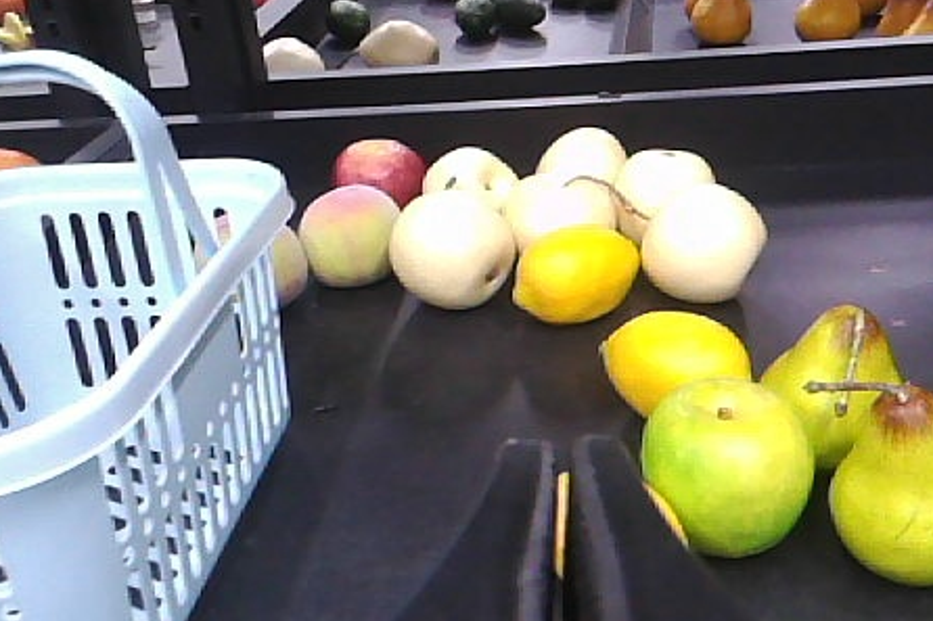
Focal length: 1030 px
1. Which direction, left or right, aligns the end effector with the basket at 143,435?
Left
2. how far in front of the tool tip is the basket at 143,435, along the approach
0.256 m
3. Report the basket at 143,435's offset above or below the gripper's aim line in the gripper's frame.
Down by 0.140 m
